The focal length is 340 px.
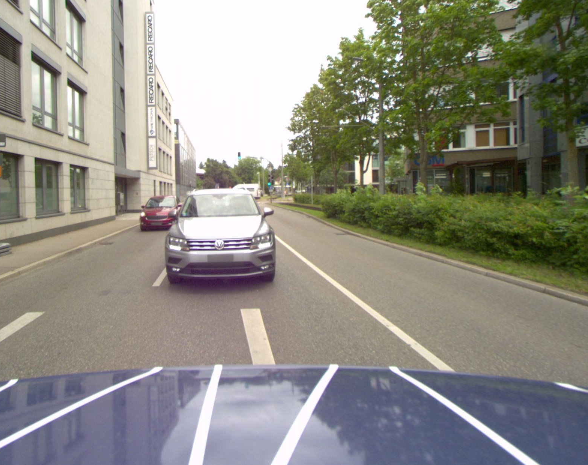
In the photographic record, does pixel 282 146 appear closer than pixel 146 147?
No

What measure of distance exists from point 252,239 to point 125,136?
76.8ft

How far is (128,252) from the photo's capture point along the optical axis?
954cm

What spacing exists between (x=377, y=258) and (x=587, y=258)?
12.8 feet

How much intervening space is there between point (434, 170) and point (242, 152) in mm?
21484

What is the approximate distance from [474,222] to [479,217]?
443 mm

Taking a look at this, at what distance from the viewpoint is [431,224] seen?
31.9ft

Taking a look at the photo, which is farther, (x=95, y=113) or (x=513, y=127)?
(x=513, y=127)

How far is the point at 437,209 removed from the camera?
31.3ft

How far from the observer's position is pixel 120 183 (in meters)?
24.2

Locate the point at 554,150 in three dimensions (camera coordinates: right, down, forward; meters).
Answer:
(12.99, -4.44, 20.75)

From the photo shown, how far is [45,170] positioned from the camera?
10.7 metres

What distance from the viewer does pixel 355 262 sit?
8756 millimetres

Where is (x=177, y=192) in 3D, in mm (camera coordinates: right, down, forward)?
(-18737, -6310, 51583)

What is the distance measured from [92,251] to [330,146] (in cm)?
2826

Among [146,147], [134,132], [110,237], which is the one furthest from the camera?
[146,147]

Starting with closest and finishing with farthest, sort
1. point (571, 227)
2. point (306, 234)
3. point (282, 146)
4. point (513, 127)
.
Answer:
1. point (571, 227)
2. point (306, 234)
3. point (513, 127)
4. point (282, 146)

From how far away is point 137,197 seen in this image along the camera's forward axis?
2462 cm

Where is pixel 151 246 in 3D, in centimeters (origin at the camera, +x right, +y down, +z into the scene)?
(-462, 47, 1042)

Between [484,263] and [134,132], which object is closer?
[484,263]

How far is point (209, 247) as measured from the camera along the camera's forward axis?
5029 millimetres

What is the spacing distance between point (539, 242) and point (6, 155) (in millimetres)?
12463

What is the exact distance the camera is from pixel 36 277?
645 cm
